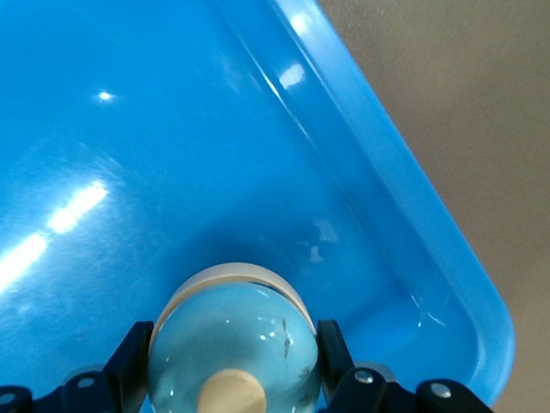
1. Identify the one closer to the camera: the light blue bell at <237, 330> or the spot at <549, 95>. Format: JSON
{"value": "light blue bell at <237, 330>"}
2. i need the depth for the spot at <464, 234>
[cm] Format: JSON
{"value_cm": 17.7}
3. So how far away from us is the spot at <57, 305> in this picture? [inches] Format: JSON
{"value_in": 6.8}
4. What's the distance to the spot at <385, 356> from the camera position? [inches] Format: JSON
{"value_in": 7.2}
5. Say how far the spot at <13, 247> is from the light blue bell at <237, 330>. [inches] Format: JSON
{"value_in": 4.3}
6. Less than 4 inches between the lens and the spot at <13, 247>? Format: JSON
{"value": false}
